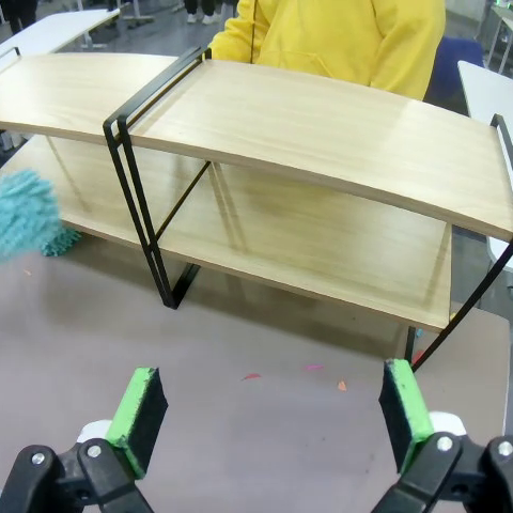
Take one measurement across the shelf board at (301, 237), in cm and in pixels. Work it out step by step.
True span ~ 39.5 cm
Edges: (183, 204), (450, 279)
Apparent span = sqrt((450 - 183)**2 + (279 - 204)**2) = 277 px
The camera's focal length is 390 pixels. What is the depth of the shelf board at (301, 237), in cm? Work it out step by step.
Distance = focal length * true span / apparent span = 390 * 39.5 / 277 = 55.6 cm
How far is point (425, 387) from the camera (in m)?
0.557
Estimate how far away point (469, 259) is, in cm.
144.5
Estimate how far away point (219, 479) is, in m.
0.477
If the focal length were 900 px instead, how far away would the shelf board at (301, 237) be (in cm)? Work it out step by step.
Distance = focal length * true span / apparent span = 900 * 39.5 / 277 = 128.3 cm
